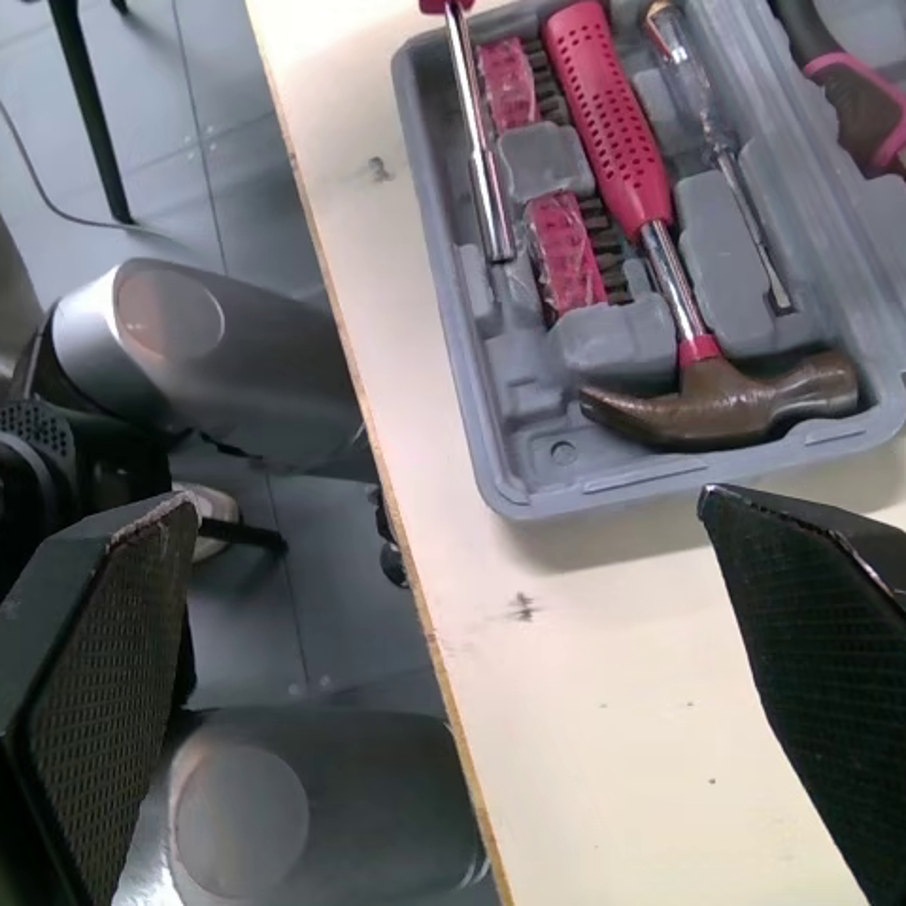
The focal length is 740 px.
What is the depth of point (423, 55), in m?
0.290
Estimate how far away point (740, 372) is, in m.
0.219
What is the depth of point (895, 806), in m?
0.066
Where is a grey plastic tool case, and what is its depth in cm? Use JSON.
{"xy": [876, 293], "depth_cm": 21.2}
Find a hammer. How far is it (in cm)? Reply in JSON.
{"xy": [720, 406], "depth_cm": 21.2}
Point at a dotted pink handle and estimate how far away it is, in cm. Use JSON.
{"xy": [606, 114], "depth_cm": 25.6}
